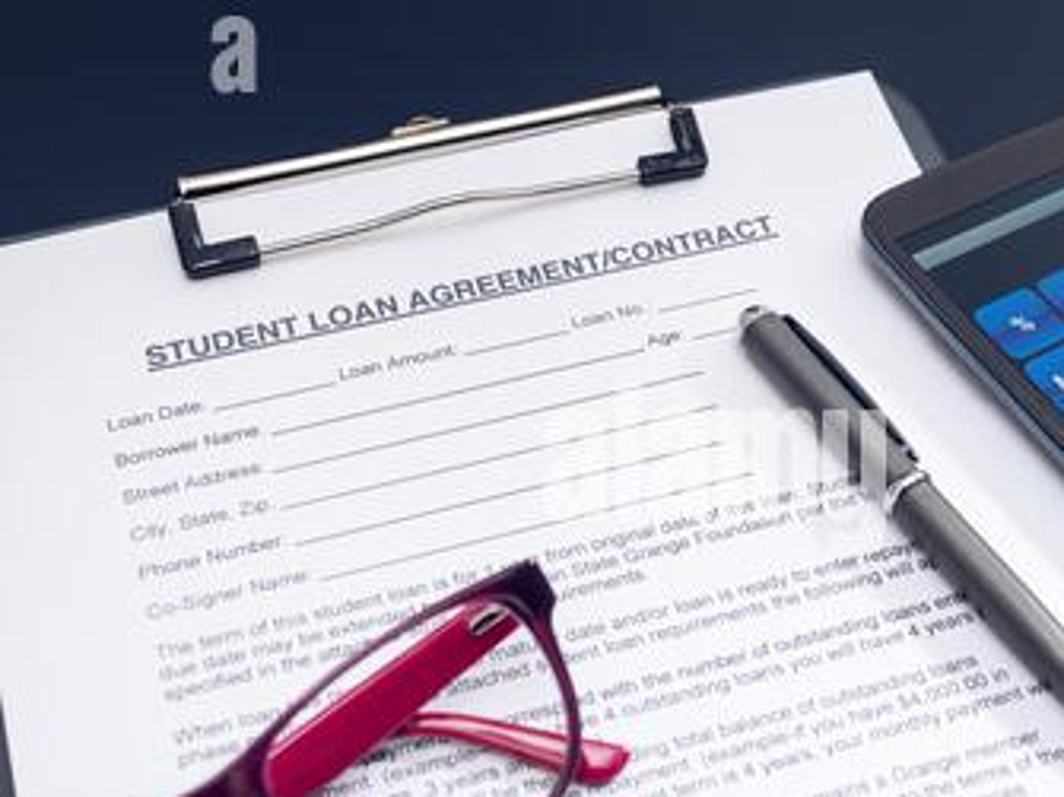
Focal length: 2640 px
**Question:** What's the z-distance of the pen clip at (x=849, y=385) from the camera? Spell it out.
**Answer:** fifty-six centimetres

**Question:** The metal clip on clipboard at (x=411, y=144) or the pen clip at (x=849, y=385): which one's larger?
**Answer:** the metal clip on clipboard

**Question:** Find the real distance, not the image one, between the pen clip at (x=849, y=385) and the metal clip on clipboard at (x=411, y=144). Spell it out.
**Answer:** twelve centimetres

